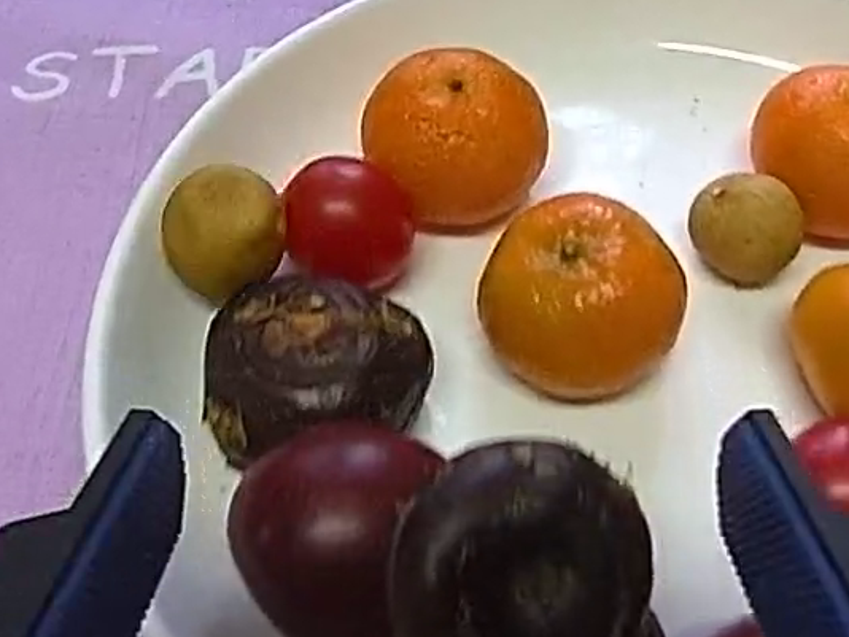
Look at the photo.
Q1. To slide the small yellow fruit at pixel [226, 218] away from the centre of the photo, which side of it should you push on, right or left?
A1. right

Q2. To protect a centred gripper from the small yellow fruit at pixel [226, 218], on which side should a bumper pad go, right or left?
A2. left

